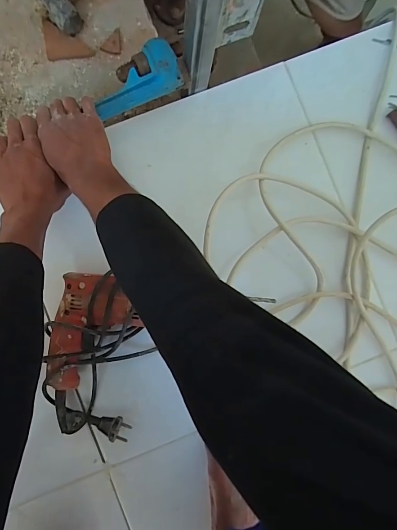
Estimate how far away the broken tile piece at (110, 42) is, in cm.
57.0
